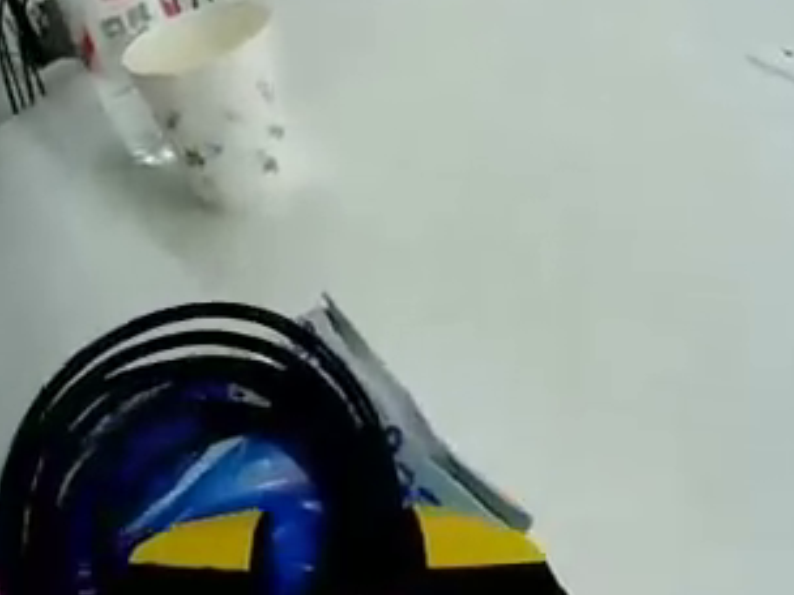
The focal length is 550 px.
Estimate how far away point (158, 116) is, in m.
0.216
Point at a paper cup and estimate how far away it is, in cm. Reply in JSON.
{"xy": [205, 71], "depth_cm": 19.2}
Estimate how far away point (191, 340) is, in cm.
15.8
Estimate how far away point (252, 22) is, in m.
0.221
